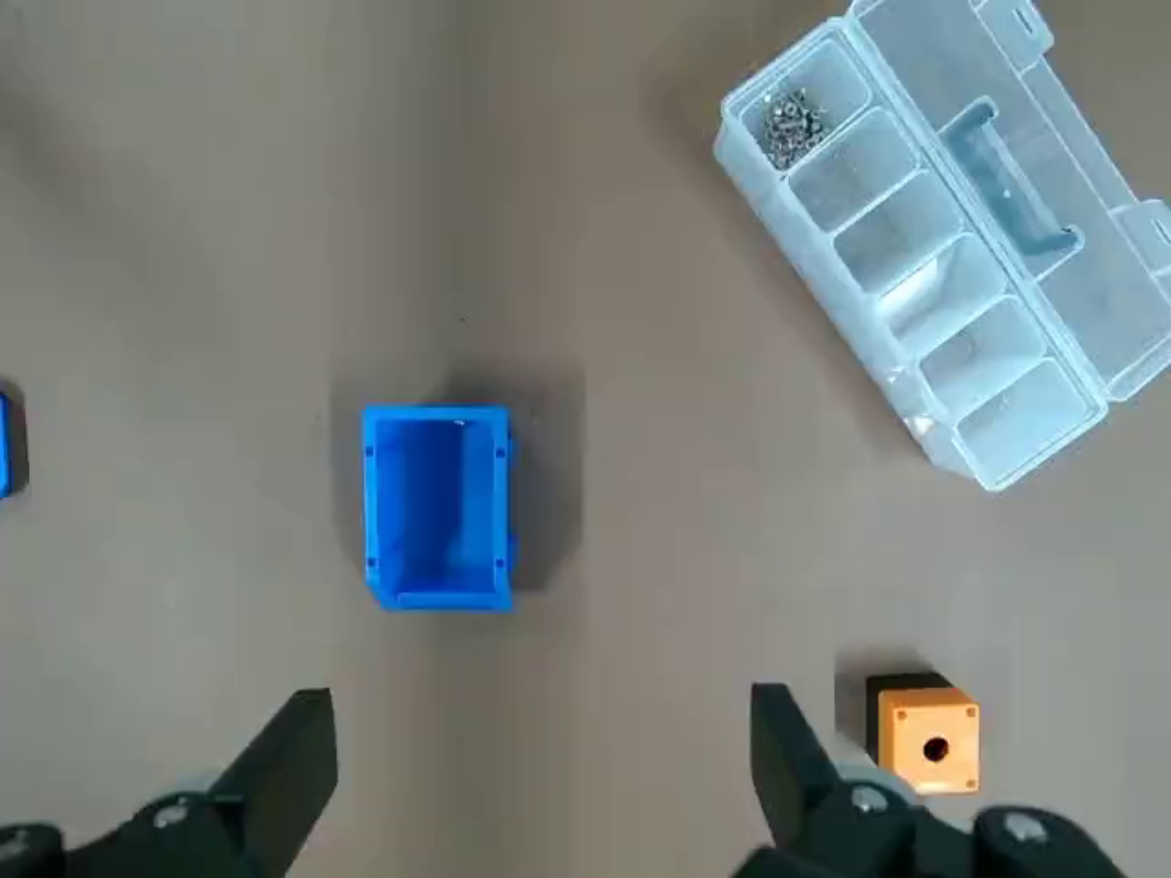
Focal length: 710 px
Please tell me the depth of the blue plastic storage box near (434, 509) as seen from the camera.
=> 63.5 centimeters.
how wide would u say the blue plastic storage box near (434, 509) is
=> 11.5 centimeters.
